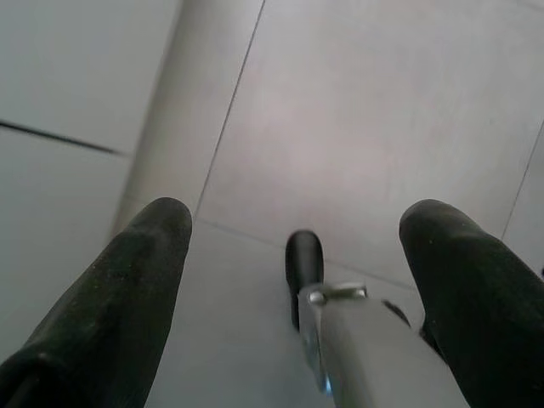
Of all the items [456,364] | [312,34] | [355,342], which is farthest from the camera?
[312,34]

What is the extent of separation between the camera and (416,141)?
2.133 feet

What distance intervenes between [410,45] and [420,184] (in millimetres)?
259

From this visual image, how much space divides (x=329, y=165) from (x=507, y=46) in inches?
15.77

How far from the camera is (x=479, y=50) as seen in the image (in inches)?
25.37

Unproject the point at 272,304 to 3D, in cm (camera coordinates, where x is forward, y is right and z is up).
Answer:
(67.1, -0.5, -19.6)

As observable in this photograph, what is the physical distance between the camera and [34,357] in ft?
0.215

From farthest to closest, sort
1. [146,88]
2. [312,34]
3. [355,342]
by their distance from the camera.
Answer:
1. [312,34]
2. [146,88]
3. [355,342]

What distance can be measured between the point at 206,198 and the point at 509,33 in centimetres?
64.5

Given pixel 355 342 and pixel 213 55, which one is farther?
pixel 213 55

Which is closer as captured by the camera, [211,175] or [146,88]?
[146,88]

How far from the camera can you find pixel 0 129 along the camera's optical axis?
0.313m

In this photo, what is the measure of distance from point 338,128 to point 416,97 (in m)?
0.157

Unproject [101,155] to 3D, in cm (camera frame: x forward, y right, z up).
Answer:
(47.9, -24.1, 6.7)

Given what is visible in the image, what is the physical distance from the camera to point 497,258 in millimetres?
71

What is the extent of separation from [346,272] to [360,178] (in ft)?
0.592

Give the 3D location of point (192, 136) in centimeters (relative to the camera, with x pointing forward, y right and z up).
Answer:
(65.5, -15.6, 12.7)

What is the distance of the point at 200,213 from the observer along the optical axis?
2.184 ft

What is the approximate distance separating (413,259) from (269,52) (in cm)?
62.3

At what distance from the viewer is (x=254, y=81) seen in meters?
0.646

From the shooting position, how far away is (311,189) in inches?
25.85

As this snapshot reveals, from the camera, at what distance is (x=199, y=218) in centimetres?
66.6

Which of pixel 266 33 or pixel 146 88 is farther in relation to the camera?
pixel 266 33
